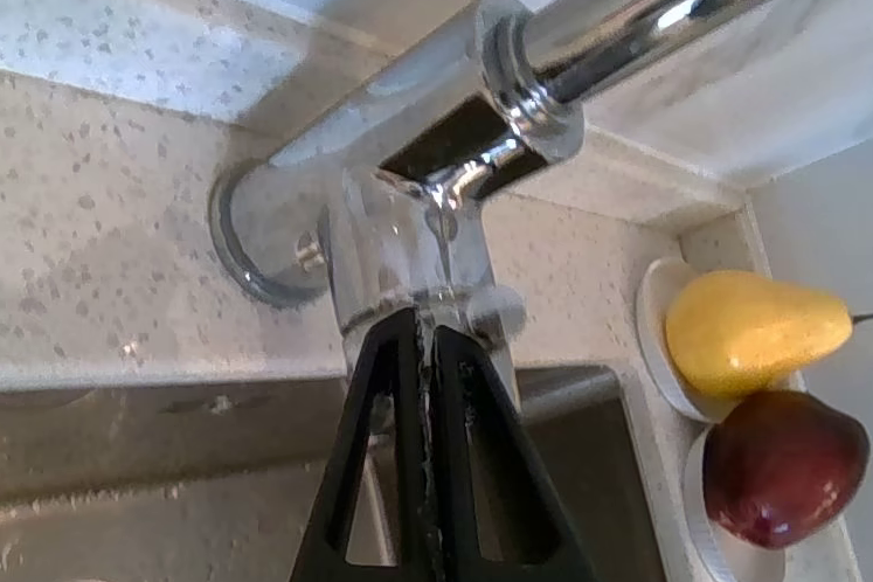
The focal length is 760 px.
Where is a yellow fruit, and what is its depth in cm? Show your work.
Pixel: (749, 324)
Edges: (675, 363), (811, 289)
Size in pixels = √((811 − 675)² + (363 − 289)²) = 155 px
Real size ≈ 8.1 cm
Distance = focal length × real size / size in pixels = 760 × 8.1 / 155 = 39.7 cm
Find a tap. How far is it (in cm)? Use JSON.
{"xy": [345, 216], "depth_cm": 21.3}
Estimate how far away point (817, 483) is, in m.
0.39
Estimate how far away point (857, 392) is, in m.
0.45
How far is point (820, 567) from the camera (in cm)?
45.5
